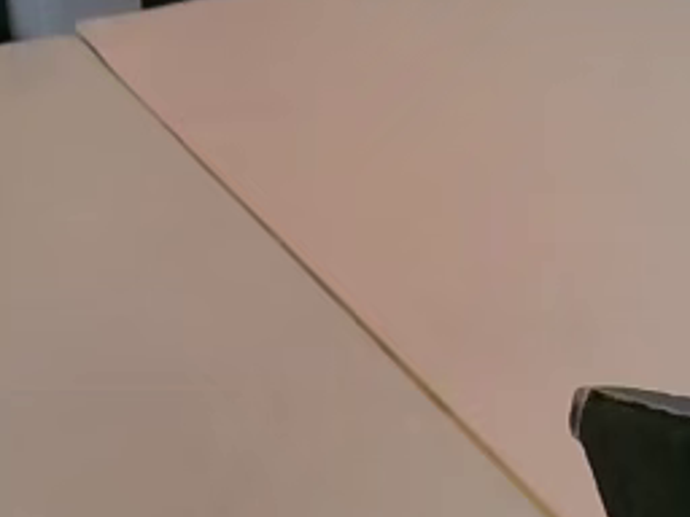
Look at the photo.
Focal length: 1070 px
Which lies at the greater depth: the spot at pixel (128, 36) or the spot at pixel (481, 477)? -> the spot at pixel (128, 36)
